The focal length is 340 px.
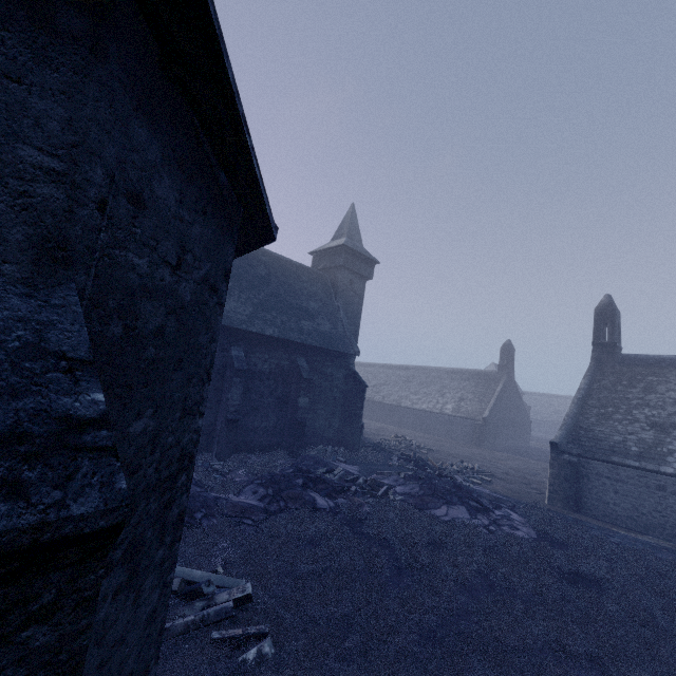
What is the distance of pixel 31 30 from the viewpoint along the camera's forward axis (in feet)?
6.70

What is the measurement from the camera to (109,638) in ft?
11.1

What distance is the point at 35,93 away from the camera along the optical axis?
2051 mm

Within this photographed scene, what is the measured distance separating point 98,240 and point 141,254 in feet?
1.74

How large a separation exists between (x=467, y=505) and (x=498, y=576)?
5.36 metres

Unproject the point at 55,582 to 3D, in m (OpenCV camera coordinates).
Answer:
(-1.22, 1.05, 1.46)

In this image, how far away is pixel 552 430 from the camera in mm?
72000

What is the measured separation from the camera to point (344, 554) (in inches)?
354

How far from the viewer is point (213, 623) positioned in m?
5.85

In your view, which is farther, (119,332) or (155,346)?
(155,346)

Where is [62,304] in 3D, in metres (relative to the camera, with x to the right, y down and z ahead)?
(-1.73, -0.21, 2.12)

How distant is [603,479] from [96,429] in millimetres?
21654

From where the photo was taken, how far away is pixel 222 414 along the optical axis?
57.2 feet

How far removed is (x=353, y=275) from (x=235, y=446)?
1594 cm

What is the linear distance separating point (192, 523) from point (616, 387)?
23218 millimetres

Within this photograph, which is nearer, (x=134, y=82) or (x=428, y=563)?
(x=134, y=82)

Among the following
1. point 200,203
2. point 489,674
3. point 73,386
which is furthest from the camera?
point 489,674

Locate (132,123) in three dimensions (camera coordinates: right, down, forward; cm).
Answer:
(-163, -170, 268)

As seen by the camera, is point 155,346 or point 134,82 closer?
point 134,82

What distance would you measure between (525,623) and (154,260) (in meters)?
9.71

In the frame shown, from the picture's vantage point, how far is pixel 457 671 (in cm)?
573

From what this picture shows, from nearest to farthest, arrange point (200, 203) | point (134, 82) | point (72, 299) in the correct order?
1. point (72, 299)
2. point (134, 82)
3. point (200, 203)

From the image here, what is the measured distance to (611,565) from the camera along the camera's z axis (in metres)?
11.4
